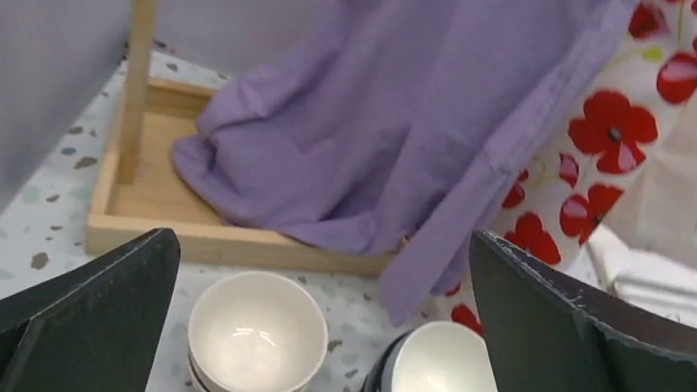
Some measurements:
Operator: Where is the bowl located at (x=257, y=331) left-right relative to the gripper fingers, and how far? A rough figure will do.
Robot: 8 cm to the left to line up with the bowl located at (x=257, y=331).
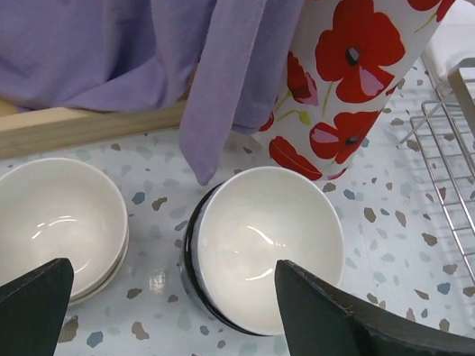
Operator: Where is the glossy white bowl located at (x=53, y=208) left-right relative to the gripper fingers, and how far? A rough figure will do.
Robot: 11 cm to the left to line up with the glossy white bowl located at (x=53, y=208).
